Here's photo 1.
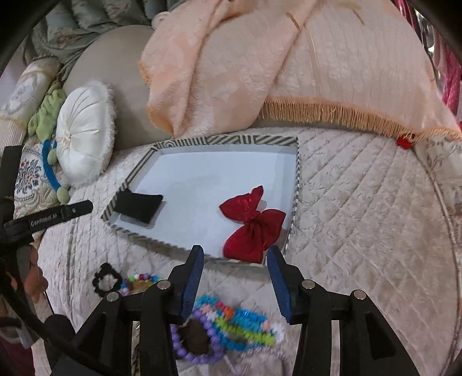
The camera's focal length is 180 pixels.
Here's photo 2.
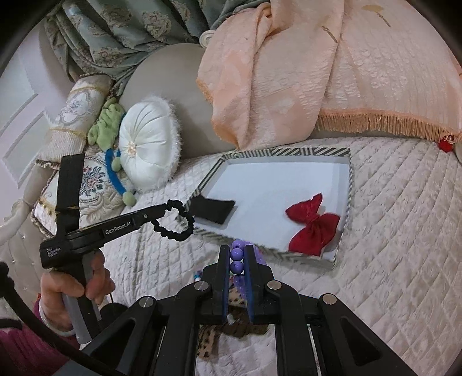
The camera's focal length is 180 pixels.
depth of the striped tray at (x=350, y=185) Measured from the camera, the striped tray at (x=350, y=185) is 23.6 centimetres away.
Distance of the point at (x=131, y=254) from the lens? The range from the camera to the point at (x=131, y=254) is 44.1 centimetres.
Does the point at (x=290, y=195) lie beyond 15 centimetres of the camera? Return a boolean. true
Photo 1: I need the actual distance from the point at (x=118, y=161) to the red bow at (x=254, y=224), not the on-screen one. The red bow at (x=254, y=224) lies at a distance from the point at (x=118, y=161) of about 52.7 centimetres.
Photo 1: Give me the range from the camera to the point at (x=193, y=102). Measured from the camera, the point at (x=193, y=102) is 38.5 centimetres away.
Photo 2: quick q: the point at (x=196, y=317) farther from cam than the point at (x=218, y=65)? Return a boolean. false
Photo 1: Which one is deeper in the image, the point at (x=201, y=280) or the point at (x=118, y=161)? Of the point at (x=118, y=161) and the point at (x=201, y=280), the one farther from the camera is the point at (x=118, y=161).
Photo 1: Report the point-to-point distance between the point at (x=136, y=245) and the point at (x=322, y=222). The 3D distance between the point at (x=136, y=245) and the point at (x=322, y=222) comes to 28.8 centimetres.
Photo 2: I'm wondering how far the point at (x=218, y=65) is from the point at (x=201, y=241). Measured in 3D, the distance from the point at (x=201, y=241) to the point at (x=218, y=65) is 46.6 centimetres.
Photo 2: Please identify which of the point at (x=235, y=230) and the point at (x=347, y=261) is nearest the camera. Between the point at (x=347, y=261) and the point at (x=235, y=230), the nearer to the camera turns out to be the point at (x=347, y=261).
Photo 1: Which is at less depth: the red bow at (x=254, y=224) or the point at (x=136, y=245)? Measured from the camera, the closer of the red bow at (x=254, y=224) and the point at (x=136, y=245) is the red bow at (x=254, y=224).
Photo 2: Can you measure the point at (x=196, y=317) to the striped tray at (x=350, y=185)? Straight-line distance, the point at (x=196, y=317) to the striped tray at (x=350, y=185): 27.7 centimetres.
